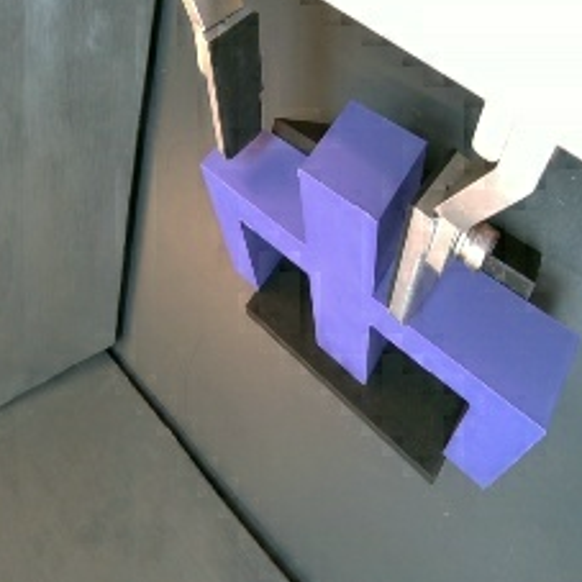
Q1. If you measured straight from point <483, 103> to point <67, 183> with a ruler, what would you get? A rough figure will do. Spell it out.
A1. twenty-nine centimetres

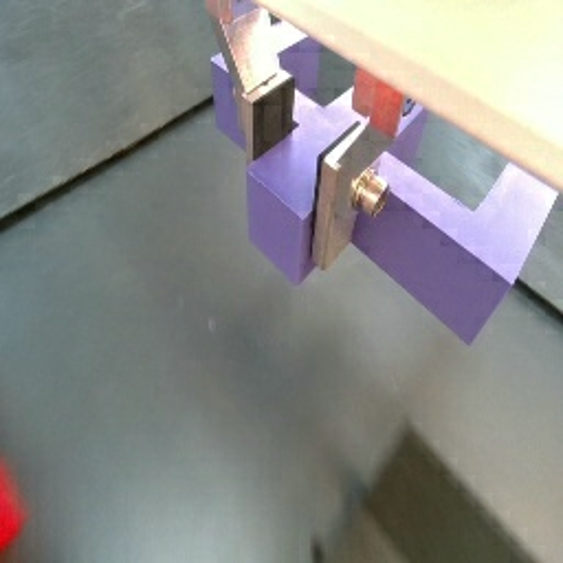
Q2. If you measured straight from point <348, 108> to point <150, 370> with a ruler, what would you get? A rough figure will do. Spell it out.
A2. sixteen centimetres

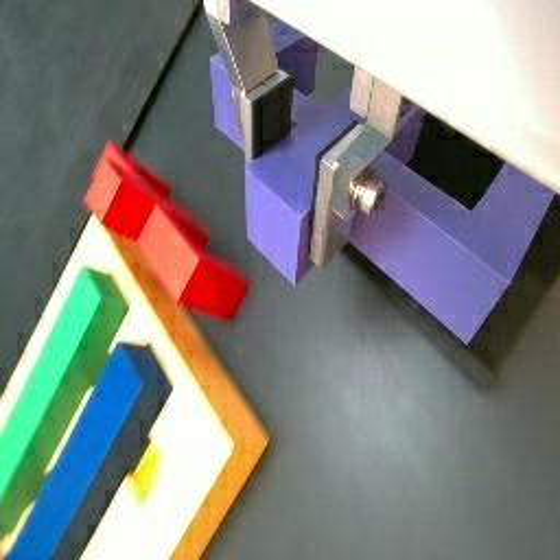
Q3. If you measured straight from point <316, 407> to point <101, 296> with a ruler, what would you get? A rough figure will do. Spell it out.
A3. eighteen centimetres

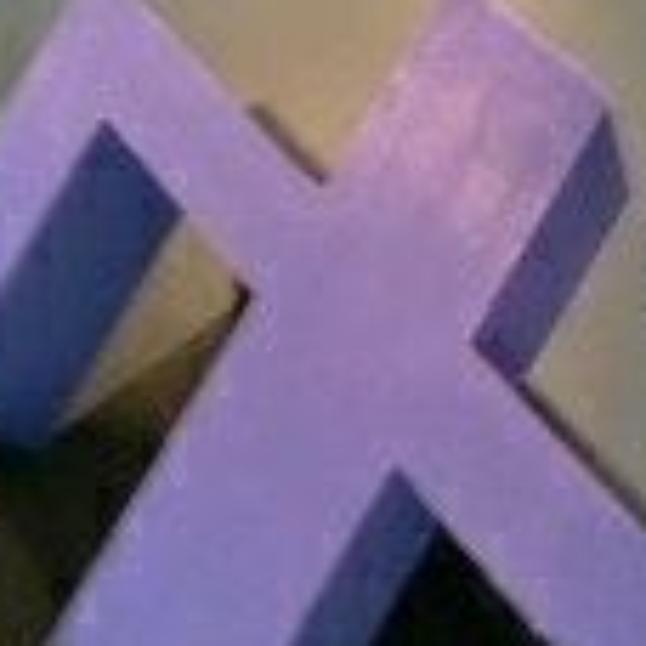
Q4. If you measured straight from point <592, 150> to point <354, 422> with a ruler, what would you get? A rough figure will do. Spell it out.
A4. four centimetres

